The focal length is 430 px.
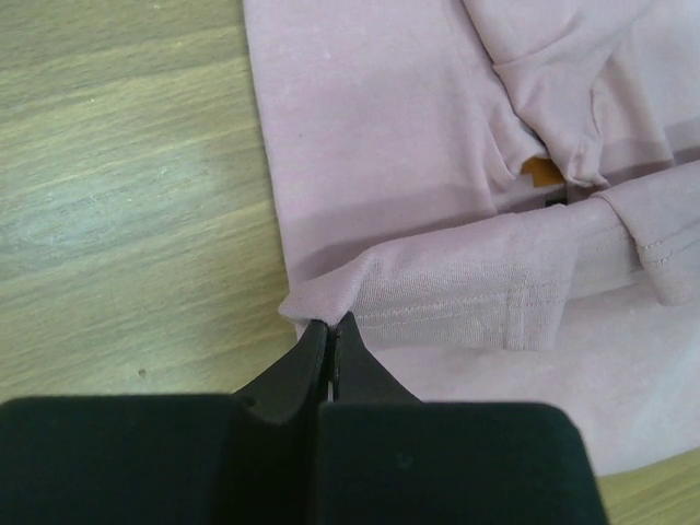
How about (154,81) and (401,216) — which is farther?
(401,216)

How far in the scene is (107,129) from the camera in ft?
0.508

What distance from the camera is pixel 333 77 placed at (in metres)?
0.167

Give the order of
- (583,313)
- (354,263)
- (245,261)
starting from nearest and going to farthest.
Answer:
(354,263)
(245,261)
(583,313)

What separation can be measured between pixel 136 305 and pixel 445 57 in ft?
0.527

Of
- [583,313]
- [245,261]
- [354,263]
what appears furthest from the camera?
[583,313]

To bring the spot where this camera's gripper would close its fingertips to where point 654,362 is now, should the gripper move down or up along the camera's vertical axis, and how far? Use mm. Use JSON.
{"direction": "down", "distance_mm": 30}

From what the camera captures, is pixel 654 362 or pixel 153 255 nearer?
pixel 153 255

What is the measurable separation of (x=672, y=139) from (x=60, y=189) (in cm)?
26.4

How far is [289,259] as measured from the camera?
7.00 inches

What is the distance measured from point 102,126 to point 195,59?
0.042m

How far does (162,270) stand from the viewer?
0.558 feet

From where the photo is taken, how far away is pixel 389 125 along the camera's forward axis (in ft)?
0.575

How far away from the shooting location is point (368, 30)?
6.54 inches

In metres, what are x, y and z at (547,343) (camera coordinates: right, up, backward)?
(0.080, -0.031, -0.175)

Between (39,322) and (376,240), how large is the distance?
0.137m

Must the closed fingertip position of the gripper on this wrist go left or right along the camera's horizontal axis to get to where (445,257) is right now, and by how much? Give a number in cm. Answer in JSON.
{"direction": "right", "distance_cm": 4.0}

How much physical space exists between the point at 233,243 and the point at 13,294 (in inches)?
3.29

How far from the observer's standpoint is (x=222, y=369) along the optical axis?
185mm

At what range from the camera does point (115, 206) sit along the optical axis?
0.529 feet

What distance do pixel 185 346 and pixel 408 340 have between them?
3.65 inches

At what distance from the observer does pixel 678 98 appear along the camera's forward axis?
198 millimetres

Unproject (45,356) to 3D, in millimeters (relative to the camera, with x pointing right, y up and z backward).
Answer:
(-122, -35, -168)

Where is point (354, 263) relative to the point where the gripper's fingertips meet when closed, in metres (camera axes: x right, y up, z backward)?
(0.007, 0.020, -0.005)

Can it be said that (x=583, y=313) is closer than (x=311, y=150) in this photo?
No

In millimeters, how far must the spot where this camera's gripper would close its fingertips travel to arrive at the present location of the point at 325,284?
13

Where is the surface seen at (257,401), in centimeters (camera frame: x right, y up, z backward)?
(-1.7, -2.3, -7.4)
